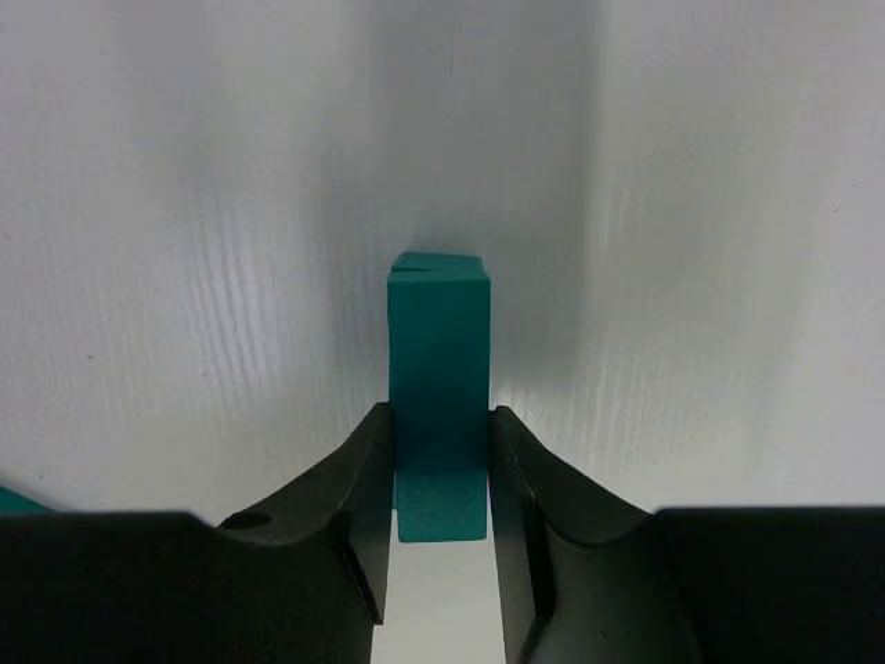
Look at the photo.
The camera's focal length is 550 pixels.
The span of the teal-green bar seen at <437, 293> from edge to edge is 2.5 cm.
